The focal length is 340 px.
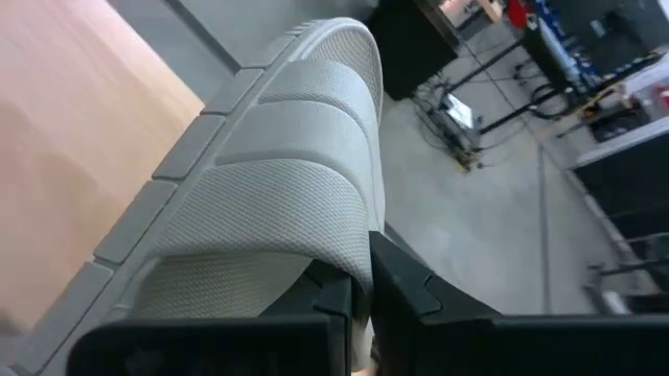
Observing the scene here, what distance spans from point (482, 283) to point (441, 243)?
0.436m

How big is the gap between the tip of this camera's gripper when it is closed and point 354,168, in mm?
25

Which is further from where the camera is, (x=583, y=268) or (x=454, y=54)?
(x=583, y=268)

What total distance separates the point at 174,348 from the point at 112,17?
342 mm

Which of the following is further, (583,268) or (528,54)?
(583,268)

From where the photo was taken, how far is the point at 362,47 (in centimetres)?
17.6

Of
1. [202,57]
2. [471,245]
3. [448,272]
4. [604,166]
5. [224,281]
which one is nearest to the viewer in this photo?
[224,281]

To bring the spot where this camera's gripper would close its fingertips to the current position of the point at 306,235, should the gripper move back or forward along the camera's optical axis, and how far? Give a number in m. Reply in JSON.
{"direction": "back", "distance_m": 0.026}

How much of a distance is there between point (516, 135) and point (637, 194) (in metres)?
1.756

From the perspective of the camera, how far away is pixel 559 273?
3159 millimetres

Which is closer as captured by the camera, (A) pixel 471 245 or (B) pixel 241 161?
(B) pixel 241 161

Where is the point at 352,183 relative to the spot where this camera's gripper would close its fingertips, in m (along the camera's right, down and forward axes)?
(-0.004, -0.019, -0.002)

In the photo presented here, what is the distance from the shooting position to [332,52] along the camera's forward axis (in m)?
0.163

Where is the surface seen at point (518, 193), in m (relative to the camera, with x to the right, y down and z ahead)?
(1.833, 0.075, 3.348)

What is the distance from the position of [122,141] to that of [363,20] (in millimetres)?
2815

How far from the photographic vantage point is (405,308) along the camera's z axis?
0.213 ft

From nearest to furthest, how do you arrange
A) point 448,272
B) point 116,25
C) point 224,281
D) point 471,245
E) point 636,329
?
point 636,329
point 224,281
point 116,25
point 448,272
point 471,245

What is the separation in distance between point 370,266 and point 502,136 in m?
3.861

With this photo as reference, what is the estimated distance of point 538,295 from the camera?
2.731 meters

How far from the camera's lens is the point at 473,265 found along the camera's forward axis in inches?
92.06

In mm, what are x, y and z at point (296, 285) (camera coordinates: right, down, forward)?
(-8, 21, 70)

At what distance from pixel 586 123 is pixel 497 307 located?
402.6 cm

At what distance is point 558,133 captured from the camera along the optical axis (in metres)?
4.899

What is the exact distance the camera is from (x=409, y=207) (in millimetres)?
2164

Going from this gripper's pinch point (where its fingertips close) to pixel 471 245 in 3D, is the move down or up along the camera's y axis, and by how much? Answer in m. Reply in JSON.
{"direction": "down", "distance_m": 0.409}

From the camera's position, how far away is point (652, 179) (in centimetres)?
393.8

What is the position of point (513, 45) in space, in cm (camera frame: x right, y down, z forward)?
(137.3, -107.1, 257.3)
